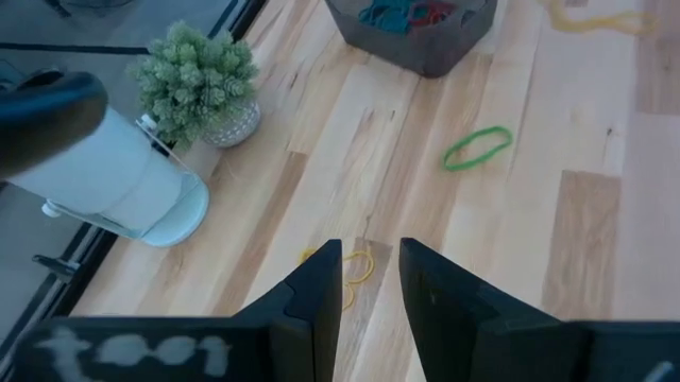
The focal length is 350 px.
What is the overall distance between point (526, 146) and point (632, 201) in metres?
0.097

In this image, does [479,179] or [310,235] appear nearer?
[479,179]

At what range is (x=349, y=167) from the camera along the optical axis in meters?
0.392

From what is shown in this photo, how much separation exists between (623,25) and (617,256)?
0.873 feet

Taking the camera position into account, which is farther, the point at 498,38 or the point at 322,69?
the point at 322,69

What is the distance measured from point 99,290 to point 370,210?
0.353 metres

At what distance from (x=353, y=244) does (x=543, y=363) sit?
0.305 metres

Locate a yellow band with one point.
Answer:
(359, 268)

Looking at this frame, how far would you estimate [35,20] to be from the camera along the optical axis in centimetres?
319.3

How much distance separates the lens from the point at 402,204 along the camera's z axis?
35.1 cm

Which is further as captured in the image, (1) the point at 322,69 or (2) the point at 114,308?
(1) the point at 322,69

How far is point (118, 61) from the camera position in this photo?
2402 millimetres

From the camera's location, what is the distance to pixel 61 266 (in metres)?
0.420

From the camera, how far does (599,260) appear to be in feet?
0.906

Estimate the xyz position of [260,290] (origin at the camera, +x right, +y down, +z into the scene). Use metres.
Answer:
(-0.085, 0.099, 0.357)

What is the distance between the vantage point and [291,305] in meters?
0.065

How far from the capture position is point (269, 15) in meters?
0.583

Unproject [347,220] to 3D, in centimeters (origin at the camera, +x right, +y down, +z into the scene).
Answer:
(0.6, 2.6, 36.2)
